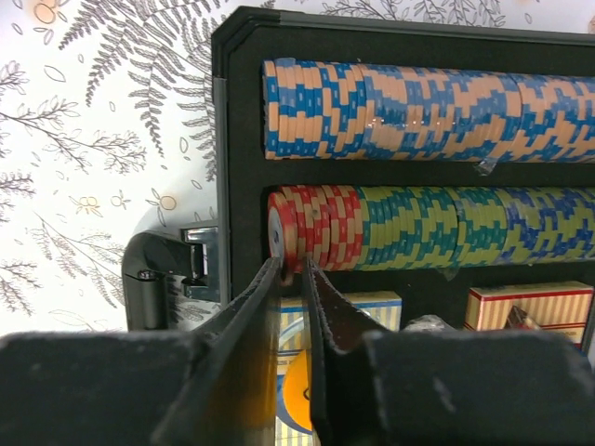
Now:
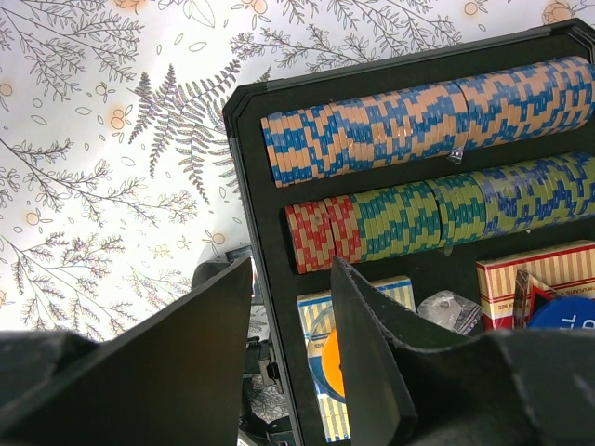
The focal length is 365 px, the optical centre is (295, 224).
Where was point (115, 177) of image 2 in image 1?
[32, 91]
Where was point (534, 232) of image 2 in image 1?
[534, 266]
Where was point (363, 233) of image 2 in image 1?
[368, 240]
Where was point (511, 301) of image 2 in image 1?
hidden
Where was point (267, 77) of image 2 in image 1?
[271, 6]
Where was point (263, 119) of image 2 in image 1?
[268, 62]
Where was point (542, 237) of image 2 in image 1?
[541, 272]
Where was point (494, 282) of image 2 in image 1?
[486, 315]
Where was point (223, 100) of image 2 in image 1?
[206, 23]
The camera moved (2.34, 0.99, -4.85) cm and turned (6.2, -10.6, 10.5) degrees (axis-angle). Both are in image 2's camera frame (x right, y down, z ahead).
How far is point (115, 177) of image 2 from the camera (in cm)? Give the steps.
In image 1: (32, 91)
Lens distortion: small
Corrected for the turn = (32, 91) rotated by (-6.2, 10.6, -10.5) degrees = (115, 183)
Parallax in y = 183 - 177 = 6 px, too small to triangulate
Depth by eye ≈ 25.6 cm
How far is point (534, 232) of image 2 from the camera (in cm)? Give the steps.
In image 1: (534, 266)
Lens distortion: small
Corrected for the turn = (534, 266) rotated by (-6.2, 10.6, -10.5) degrees = (658, 257)
Parallax in x = 658 - 534 = 124 px
Pixels from centre = 658 - 295 = 363 px
Depth = (focal length * move right - pixels from centre * move ahead) / parallax = (365 * 2.34 - 363 * (-4.85)) / 124 = (854.1 - (-1760.55)) / 124 = 2614.65 / 124 = 21.1 cm
